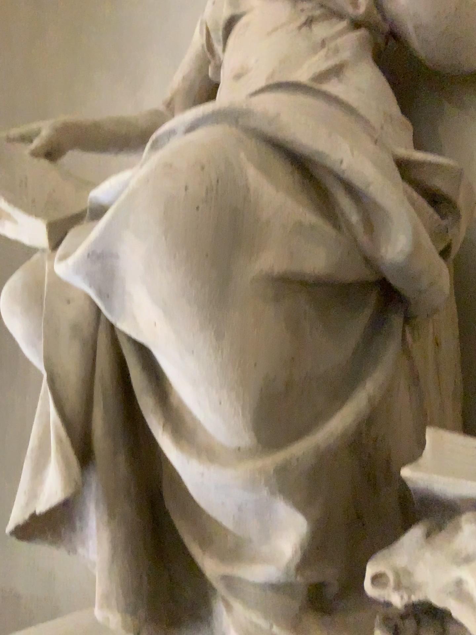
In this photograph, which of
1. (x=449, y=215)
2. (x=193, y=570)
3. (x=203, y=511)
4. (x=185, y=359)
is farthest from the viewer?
(x=449, y=215)

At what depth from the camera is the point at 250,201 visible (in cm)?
93

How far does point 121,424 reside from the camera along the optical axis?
3.84 feet

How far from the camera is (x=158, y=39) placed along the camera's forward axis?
3018mm

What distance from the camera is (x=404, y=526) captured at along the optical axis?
107 cm

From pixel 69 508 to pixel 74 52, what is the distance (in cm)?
263

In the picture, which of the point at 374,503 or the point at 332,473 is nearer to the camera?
the point at 332,473

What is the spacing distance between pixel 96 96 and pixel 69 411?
232cm

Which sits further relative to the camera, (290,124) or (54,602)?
(54,602)

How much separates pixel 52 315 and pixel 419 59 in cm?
174

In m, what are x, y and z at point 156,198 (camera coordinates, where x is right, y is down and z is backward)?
(-0.14, -0.19, -0.88)

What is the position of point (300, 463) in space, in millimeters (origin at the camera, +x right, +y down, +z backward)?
(109, 264, -948)

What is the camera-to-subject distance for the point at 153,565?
3.78 feet

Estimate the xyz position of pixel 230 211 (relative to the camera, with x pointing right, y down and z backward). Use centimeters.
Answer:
(-1, -18, -91)

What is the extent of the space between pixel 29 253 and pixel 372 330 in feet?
2.98

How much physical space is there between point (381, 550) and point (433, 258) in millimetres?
588

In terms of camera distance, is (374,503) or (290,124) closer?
(290,124)

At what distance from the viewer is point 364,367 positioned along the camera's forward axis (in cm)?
112

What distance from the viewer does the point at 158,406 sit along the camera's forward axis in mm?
1088

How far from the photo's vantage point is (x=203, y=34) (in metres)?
2.10

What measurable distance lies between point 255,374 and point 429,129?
1523 mm

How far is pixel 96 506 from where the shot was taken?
1114 millimetres

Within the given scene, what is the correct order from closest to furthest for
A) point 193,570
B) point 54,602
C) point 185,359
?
1. point 185,359
2. point 193,570
3. point 54,602
